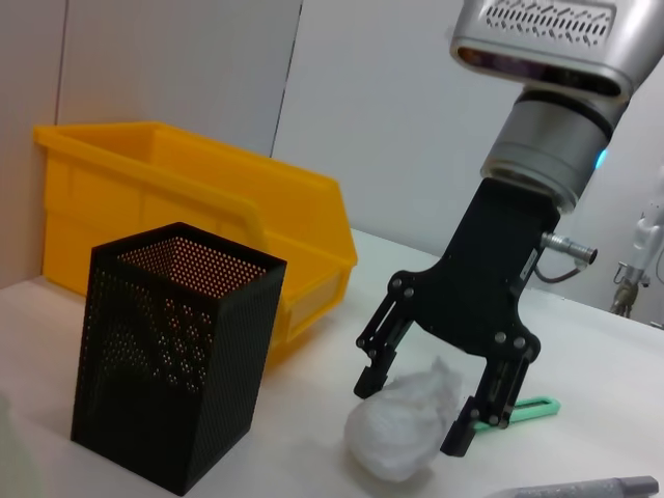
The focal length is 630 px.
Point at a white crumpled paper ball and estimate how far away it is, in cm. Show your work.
Position in the image: (405, 431)
Endpoints: (357, 460), (461, 387)
Span in the image = sqrt((461 - 357)^2 + (460 - 387)^2) = 127 px
Actual span: about 7.3 cm
Distance from the camera = focal length * actual span / span in the image = 630 * 7.3 / 127 = 36.2 cm
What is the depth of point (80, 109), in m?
0.488
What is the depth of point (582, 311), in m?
0.726
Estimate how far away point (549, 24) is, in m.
0.279
